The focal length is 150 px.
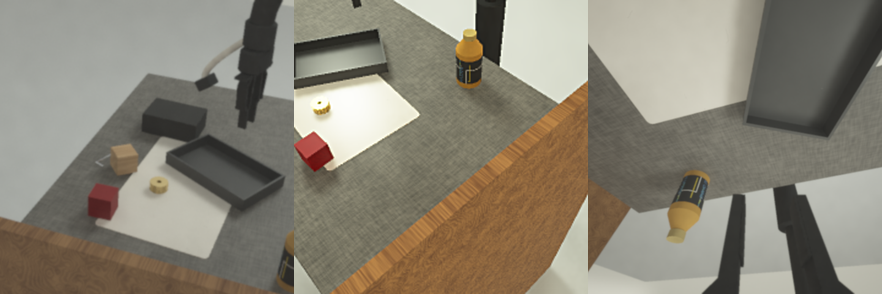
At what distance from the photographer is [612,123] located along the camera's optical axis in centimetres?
31.4

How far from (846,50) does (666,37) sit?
0.793ft

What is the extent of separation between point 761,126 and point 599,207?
0.545 metres

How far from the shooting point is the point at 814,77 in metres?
0.220

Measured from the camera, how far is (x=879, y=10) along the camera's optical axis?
0.167 metres

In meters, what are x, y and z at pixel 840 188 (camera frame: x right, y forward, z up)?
(1.144, 1.548, -0.447)

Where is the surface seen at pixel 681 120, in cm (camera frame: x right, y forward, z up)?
(-9.5, 29.4, 4.8)

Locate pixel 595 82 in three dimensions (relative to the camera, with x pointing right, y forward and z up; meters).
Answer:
(-0.217, 0.267, 0.102)

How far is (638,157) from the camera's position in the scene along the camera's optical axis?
36.4 cm

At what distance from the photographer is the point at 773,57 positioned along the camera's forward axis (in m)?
0.211

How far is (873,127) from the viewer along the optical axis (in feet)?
0.857

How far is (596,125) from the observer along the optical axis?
31.9 cm

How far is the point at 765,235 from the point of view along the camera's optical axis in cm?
234.9

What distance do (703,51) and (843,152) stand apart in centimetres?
31.9

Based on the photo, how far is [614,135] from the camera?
13.03 inches

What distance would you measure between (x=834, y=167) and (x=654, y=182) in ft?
1.434
